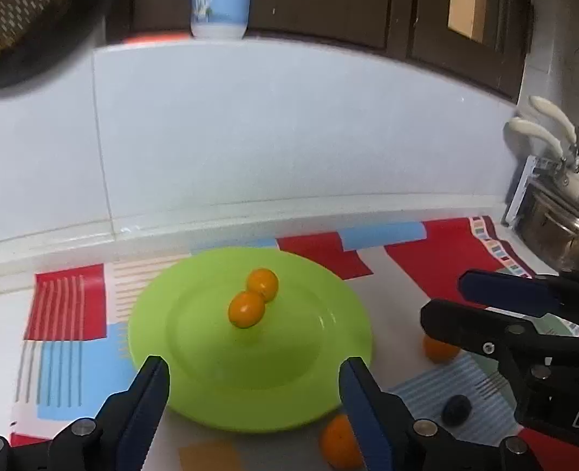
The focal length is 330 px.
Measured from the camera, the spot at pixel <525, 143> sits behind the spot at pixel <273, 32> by 191 mm.
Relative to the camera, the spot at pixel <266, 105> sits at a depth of 335 mm.
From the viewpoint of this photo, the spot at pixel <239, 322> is 286 mm away.
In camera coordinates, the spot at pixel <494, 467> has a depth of 56 mm.
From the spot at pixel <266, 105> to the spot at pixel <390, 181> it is 217 mm.
